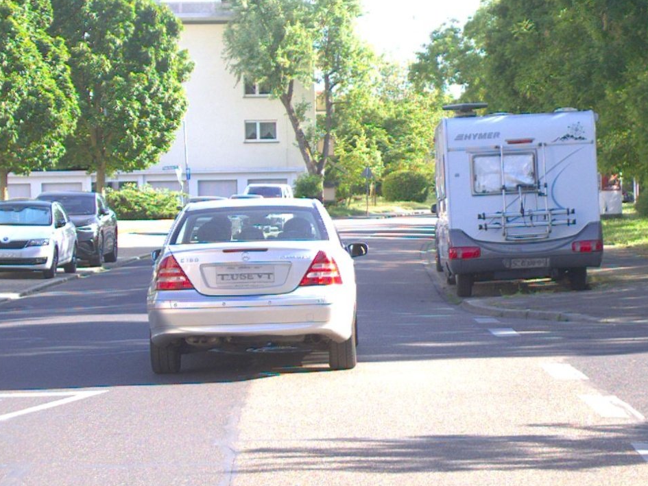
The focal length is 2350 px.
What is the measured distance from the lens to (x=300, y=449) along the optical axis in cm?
1381

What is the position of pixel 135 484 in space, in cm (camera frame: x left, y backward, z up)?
(99, -1239, -127)

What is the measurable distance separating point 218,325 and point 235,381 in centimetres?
101

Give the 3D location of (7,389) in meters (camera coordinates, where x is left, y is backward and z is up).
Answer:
(2.49, -18.53, -1.14)

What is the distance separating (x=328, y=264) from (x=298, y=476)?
561cm

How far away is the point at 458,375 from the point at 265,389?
5.83 ft

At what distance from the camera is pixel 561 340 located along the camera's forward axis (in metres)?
23.1

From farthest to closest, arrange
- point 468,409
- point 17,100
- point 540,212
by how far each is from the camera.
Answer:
point 17,100 > point 540,212 > point 468,409

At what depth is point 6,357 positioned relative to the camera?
22197mm

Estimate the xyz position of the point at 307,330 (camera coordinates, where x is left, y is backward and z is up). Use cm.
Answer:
(13, -1795, -66)

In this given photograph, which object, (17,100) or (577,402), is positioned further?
(17,100)

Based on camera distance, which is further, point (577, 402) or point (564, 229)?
point (564, 229)

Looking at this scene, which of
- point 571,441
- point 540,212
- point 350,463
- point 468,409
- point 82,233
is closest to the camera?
point 350,463

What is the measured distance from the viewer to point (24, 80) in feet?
236

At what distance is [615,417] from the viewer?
1536cm

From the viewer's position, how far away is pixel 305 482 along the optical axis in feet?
40.5

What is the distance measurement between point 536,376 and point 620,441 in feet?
14.8

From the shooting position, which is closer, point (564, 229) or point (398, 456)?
point (398, 456)

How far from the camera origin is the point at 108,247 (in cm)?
5041

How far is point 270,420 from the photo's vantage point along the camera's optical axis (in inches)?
615

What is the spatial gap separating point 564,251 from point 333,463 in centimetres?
2116

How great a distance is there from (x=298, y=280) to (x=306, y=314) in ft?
0.87

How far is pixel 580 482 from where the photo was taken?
12.6m
